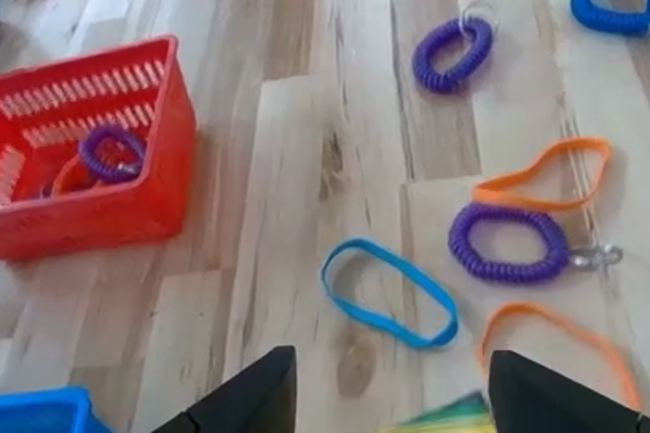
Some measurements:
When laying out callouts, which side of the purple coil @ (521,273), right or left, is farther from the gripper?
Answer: Right
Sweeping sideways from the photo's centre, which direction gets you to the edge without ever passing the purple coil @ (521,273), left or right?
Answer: Left
